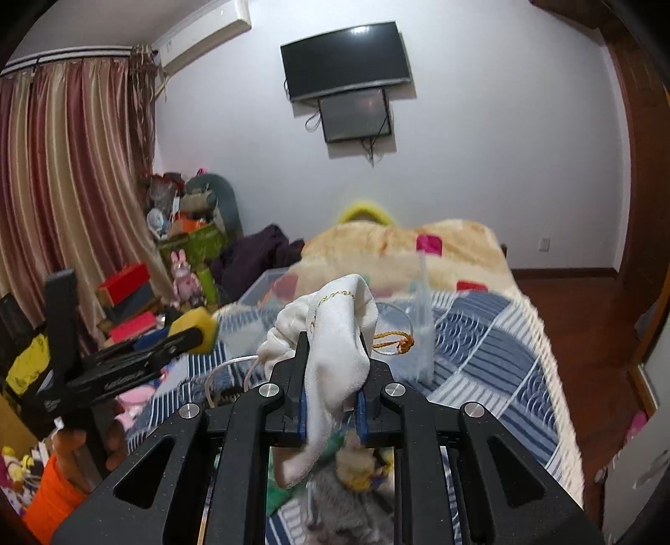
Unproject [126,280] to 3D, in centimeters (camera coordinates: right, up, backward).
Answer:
(-93.3, -0.9, -93.4)

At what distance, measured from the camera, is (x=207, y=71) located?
1.35 metres

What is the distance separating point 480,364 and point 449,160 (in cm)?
144.8

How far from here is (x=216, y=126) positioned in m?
1.56

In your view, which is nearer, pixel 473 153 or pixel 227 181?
pixel 473 153

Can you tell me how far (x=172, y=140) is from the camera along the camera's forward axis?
5.564 ft

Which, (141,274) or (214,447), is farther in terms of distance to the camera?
(141,274)

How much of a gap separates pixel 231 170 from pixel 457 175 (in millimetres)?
1549

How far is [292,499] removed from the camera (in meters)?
0.16

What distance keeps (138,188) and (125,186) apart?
22.9 centimetres

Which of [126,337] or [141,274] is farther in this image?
[141,274]

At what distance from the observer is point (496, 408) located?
0.18 m

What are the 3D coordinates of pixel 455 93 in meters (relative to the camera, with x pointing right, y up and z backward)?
(0.749, 1.082, -1.088)

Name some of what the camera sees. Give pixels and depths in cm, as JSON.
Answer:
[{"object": "pouch", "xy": [339, 335], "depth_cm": 9.0}]

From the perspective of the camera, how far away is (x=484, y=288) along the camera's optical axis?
0.55 metres

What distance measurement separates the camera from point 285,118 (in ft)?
4.74

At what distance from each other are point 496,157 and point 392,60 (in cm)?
83.2

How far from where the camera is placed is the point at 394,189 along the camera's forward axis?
4.900 feet
